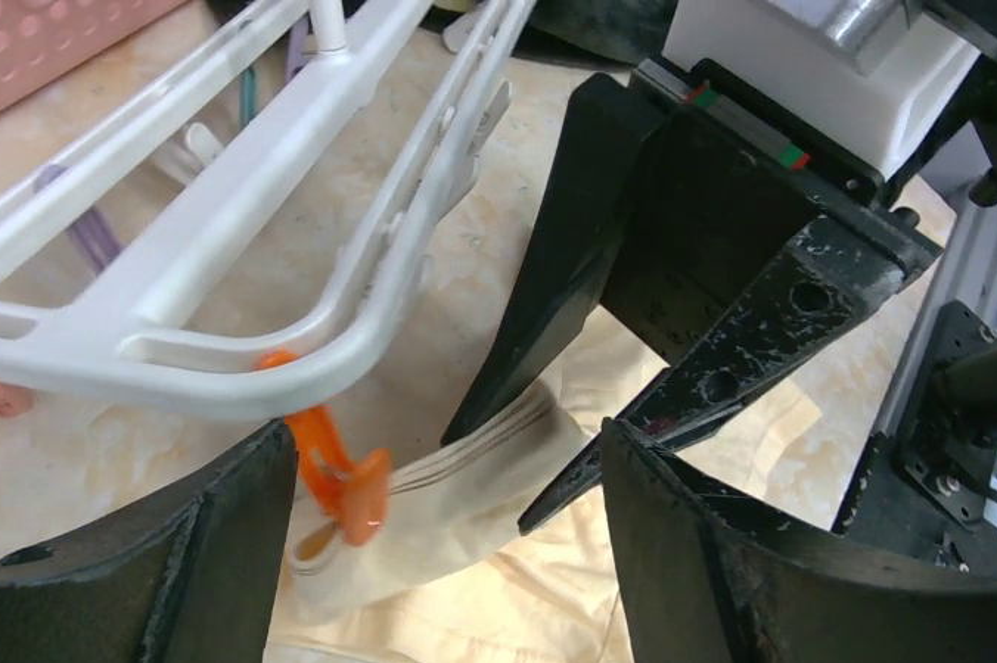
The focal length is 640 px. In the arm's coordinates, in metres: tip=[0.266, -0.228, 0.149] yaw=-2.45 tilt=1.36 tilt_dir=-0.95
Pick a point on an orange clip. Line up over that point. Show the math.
Orange clip: pixel (348, 485)
Where the gripper would land: (389, 496)
Gap right in the image ≈ -0.015 m
Gap up in the image ≈ -0.001 m
Image right, in the arm's axes = (cos(yaw), sin(yaw)) = (cos(-2.45), sin(-2.45)) = (-0.770, -0.638)
Image up, in the arm's axes = (-sin(yaw), cos(yaw)) = (0.638, -0.770)
Move = gap right × image right + gap up × image up = -0.015 × (-0.770, -0.638) + (-0.001) × (0.638, -0.770) = (0.011, 0.010) m
New position = tip + move = (0.266, -0.228) + (0.011, 0.010) = (0.277, -0.218) m
Length of the move = √(0.011² + 0.010²) = 0.015 m
Already lined up (within 0.02 m)? 0.015 < 0.02, so yes
